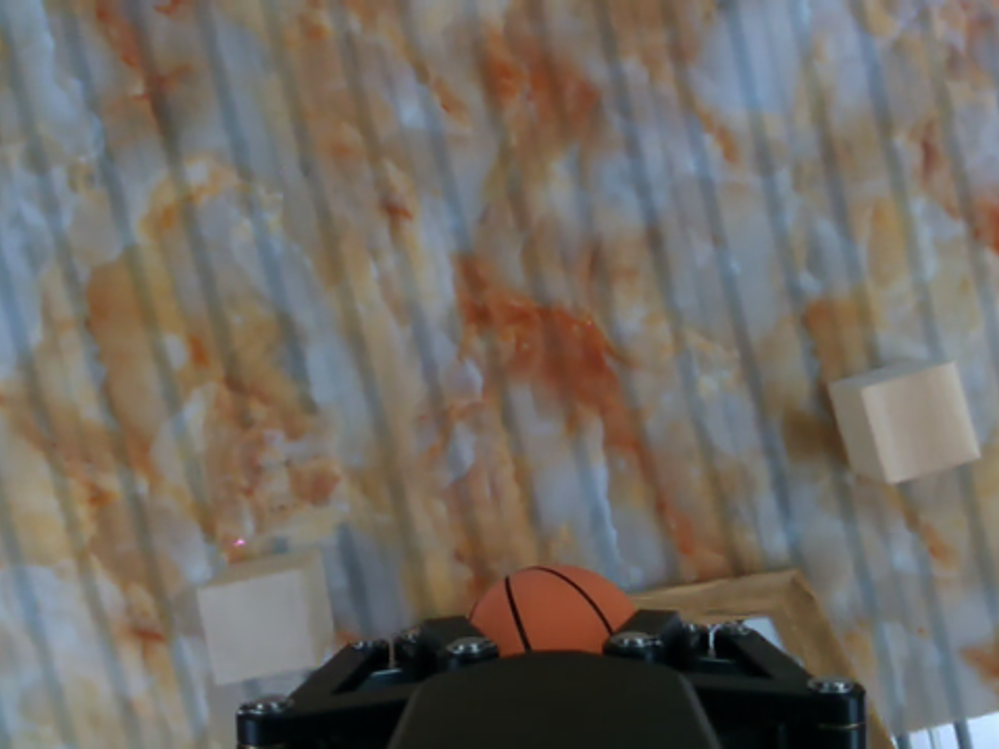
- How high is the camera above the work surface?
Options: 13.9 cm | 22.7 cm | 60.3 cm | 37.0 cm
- 60.3 cm
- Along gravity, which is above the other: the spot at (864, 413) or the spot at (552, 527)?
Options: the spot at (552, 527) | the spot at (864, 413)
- the spot at (864, 413)
